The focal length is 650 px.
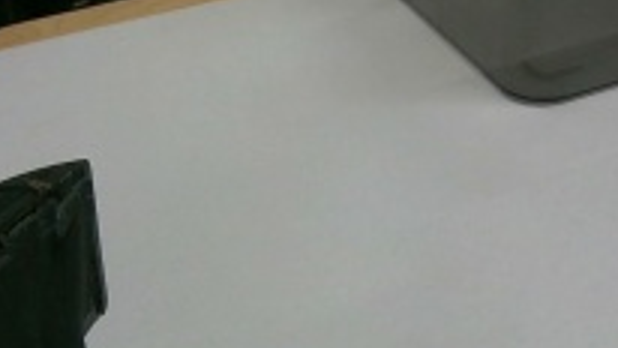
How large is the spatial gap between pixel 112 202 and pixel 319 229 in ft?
0.290

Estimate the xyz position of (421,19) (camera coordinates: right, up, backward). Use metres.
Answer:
(0.063, 0.085, -0.356)

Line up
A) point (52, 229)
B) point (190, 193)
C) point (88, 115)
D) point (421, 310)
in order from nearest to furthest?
point (52, 229) < point (421, 310) < point (190, 193) < point (88, 115)

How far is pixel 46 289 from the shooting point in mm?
76

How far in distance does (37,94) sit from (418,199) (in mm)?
221

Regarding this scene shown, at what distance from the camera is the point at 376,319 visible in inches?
7.84

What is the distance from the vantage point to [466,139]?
263 mm

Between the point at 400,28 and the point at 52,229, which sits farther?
the point at 400,28

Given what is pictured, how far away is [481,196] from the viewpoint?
0.235 metres

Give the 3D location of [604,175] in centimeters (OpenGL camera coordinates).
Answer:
(10.9, -0.1, -23.2)

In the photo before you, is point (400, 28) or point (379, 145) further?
point (400, 28)

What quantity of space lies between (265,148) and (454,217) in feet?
0.299

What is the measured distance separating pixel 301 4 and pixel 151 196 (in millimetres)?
179

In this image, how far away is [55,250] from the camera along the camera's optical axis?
78 millimetres

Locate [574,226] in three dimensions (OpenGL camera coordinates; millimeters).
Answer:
(90, -18, -215)

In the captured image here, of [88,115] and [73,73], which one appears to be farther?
[73,73]

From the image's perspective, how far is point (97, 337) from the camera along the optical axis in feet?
0.698

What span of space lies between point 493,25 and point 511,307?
13.1 cm

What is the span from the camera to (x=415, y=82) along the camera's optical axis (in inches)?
11.97

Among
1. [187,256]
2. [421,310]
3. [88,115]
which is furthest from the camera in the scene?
[88,115]

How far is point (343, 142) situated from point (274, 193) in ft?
0.132

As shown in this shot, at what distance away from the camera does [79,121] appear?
12.74 inches

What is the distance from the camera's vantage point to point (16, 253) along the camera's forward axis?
0.071 m
